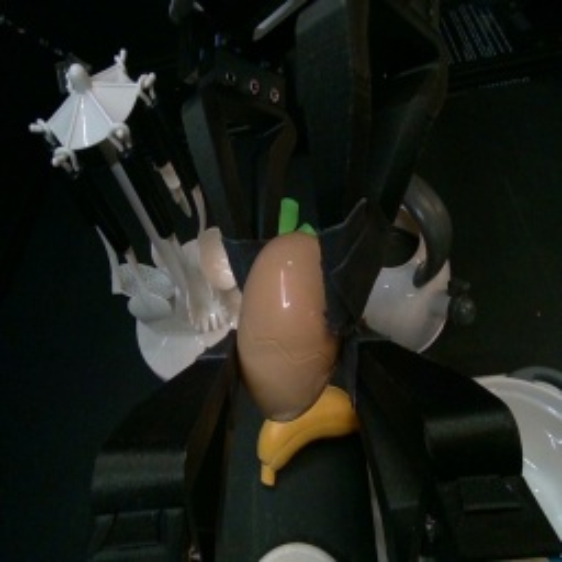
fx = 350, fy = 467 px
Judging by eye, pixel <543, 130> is 364 millimetres from the camera.
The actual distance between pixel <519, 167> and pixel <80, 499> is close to 487 millimetres.
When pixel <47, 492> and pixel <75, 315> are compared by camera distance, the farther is pixel <75, 315>.
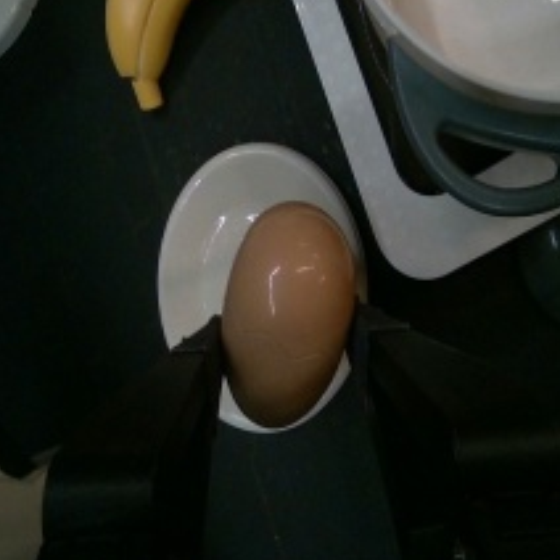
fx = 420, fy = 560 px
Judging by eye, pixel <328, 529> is 198 millimetres from the camera.
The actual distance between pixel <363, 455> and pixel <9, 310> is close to 206 millimetres.
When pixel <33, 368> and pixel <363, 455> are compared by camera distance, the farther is pixel <33, 368>.
